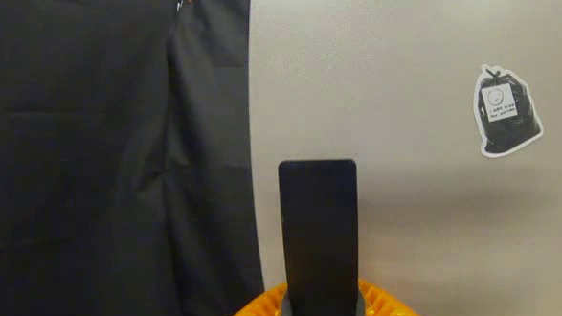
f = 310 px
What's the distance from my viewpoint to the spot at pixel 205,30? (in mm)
1079 mm or so.
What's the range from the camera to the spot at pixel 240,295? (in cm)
93.5 cm.
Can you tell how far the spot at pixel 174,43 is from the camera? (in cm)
Roughly 105.1 cm from the viewpoint.
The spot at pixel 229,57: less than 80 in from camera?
Yes.
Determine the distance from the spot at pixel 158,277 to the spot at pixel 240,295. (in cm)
27.7 cm
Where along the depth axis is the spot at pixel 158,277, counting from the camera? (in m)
0.903 m from the camera.
